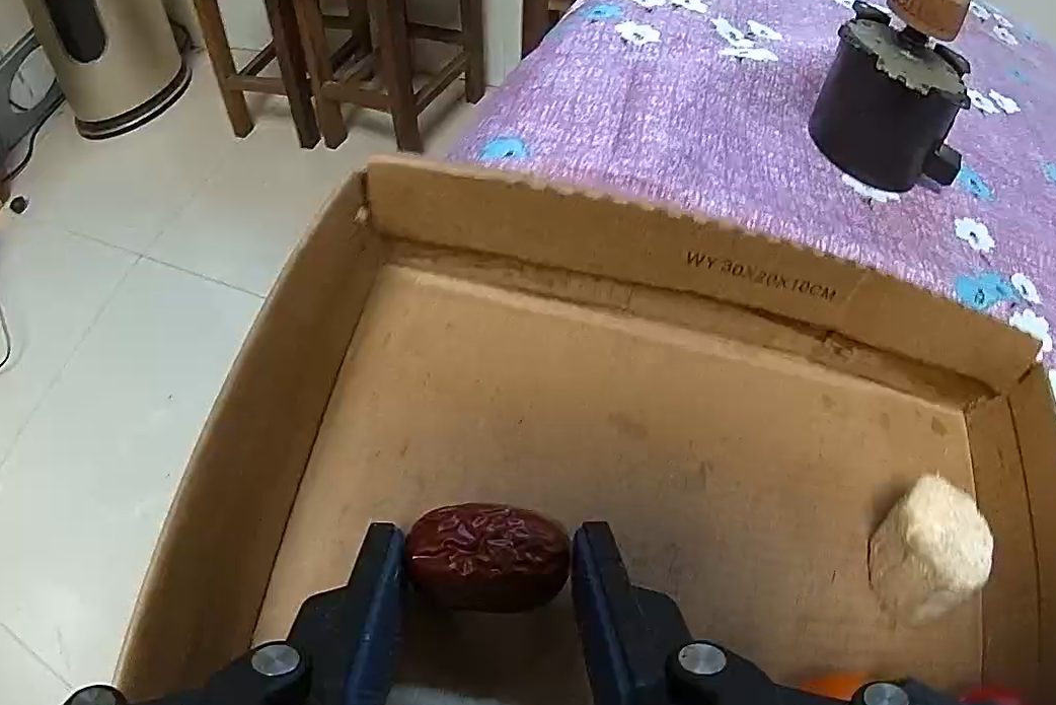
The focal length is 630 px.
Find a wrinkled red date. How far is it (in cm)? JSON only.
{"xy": [484, 555], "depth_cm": 11.1}
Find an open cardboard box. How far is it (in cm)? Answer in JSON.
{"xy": [618, 240], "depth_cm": 14.4}
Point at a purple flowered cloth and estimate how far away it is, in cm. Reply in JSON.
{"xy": [720, 139], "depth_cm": 21.3}
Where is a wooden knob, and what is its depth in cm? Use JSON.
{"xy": [925, 2], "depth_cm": 15.8}
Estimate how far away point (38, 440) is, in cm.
97.3
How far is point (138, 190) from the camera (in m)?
1.29
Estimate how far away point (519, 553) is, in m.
0.11
